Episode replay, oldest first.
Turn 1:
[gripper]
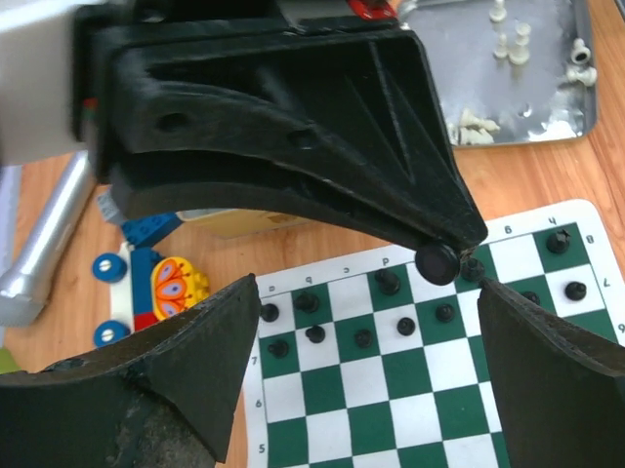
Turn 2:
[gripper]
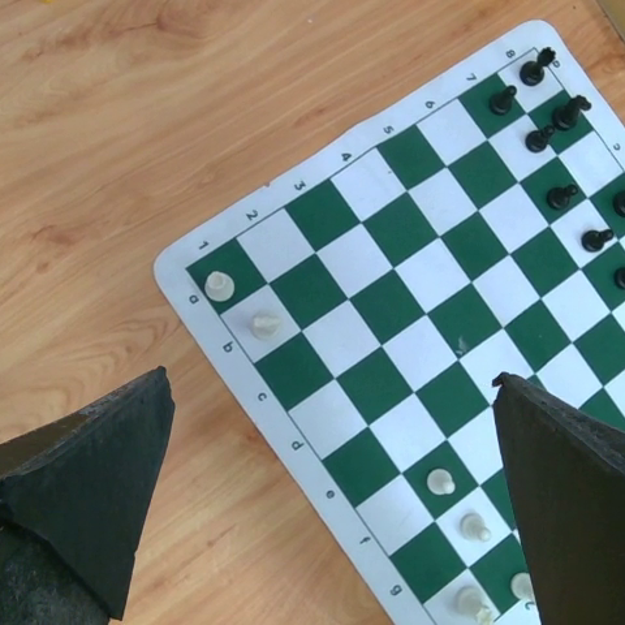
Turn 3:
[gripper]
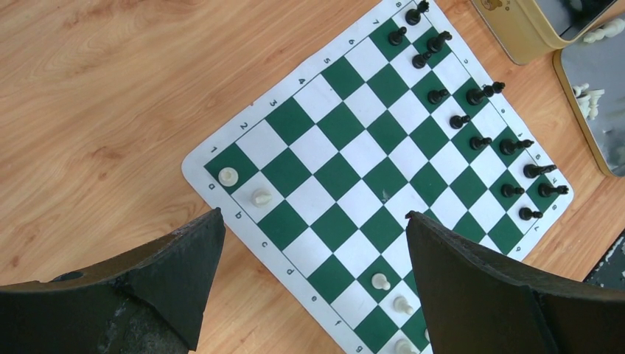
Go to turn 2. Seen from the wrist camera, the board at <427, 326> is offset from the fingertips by 0.06 meters to the right.
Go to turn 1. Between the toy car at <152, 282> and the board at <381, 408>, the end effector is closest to the board.
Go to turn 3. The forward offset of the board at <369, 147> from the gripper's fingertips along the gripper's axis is 0.16 meters.
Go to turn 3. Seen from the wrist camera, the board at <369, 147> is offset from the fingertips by 0.06 meters to the right.
